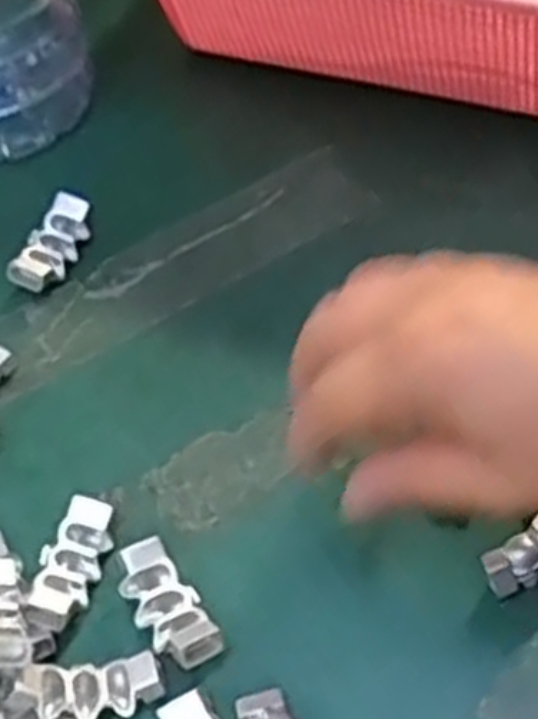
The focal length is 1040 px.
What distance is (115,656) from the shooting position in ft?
1.113

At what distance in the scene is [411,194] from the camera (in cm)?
45.9

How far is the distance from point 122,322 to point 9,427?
6.1 cm

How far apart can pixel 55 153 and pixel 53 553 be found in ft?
0.706

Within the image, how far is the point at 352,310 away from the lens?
307 millimetres

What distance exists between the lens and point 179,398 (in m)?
0.397

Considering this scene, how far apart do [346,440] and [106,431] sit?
0.125 meters

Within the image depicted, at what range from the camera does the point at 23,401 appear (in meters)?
0.407

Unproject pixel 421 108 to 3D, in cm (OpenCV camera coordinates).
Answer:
(7.0, -11.4, 47.7)

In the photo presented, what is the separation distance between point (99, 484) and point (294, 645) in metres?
0.096

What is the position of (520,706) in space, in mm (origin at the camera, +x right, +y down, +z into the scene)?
(77, 107, 308)

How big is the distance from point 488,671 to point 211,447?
0.130 meters

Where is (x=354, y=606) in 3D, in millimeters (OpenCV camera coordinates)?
(28, 81, 336)

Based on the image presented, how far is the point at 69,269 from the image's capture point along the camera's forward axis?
0.447 meters

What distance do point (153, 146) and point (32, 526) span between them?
20.0 centimetres

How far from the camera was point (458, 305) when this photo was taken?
28.0 centimetres

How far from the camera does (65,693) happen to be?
31.9 cm

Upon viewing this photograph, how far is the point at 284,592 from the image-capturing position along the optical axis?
344 millimetres
